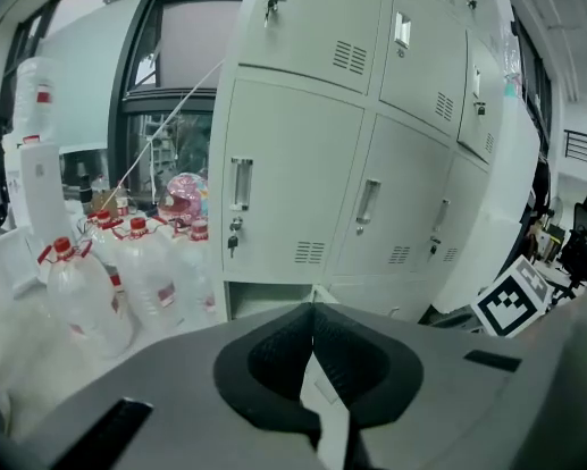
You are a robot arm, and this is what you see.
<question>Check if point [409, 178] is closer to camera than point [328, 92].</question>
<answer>No</answer>
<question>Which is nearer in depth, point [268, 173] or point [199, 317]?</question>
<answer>Point [268, 173]</answer>
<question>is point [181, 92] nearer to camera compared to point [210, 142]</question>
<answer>No</answer>
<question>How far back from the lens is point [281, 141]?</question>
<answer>30.4 cm</answer>
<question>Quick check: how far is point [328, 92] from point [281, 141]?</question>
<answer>13.6 cm</answer>
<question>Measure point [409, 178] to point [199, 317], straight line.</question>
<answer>96.8 cm</answer>
